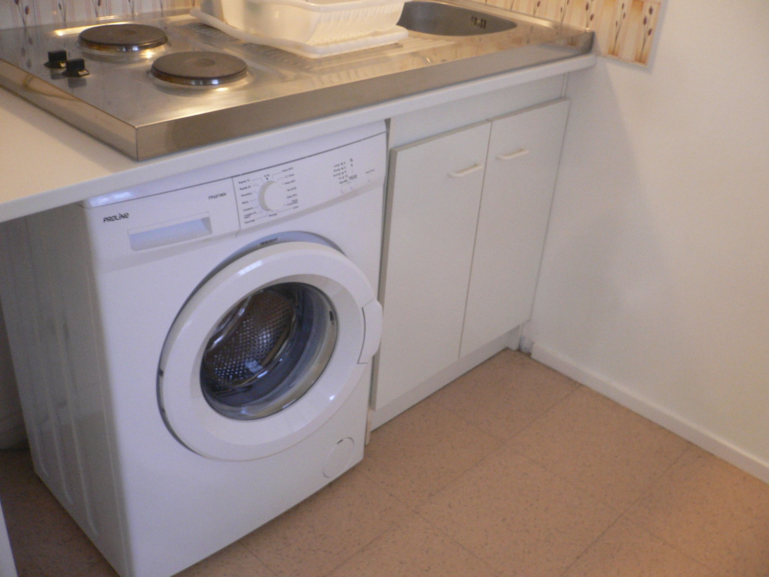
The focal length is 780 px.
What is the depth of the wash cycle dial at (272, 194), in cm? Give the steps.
Edge pixels: (272, 181), (272, 211)
Physical size: about 5.1 cm
Apparent size = 211 - 181 = 30 px
Depth = focal length * physical size / apparent size = 780 * 5.1 / 30 = 132.6 cm
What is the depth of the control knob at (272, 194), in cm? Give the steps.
Edge pixels: (272, 180), (272, 211)
Physical size: about 5.1 cm
Apparent size = 211 - 180 = 31 px
Depth = focal length * physical size / apparent size = 780 * 5.1 / 31 = 128.3 cm
